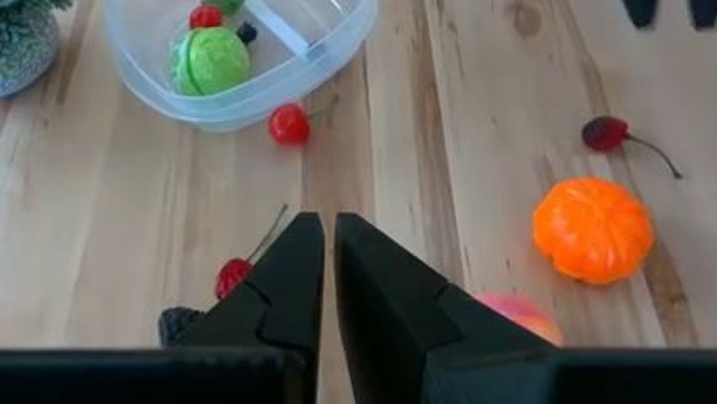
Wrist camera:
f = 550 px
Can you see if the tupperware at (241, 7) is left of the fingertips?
yep
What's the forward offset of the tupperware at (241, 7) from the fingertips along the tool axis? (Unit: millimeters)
~338 millimeters
